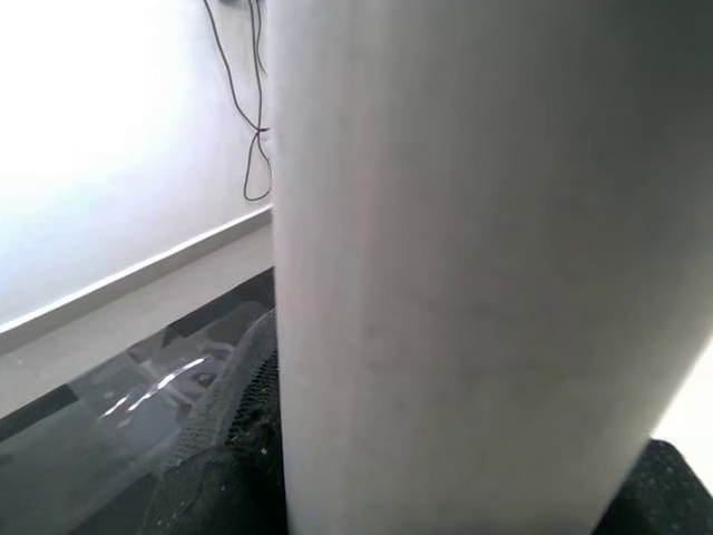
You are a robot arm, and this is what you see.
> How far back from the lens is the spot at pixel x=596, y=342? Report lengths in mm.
about 50 mm
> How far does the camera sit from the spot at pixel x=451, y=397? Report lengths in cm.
about 5 cm
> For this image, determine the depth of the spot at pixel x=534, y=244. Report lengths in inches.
about 2 in
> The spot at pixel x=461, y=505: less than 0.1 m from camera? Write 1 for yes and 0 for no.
1
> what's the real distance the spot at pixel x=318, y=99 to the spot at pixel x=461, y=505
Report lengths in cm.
about 5 cm
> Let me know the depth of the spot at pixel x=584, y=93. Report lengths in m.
about 0.04 m
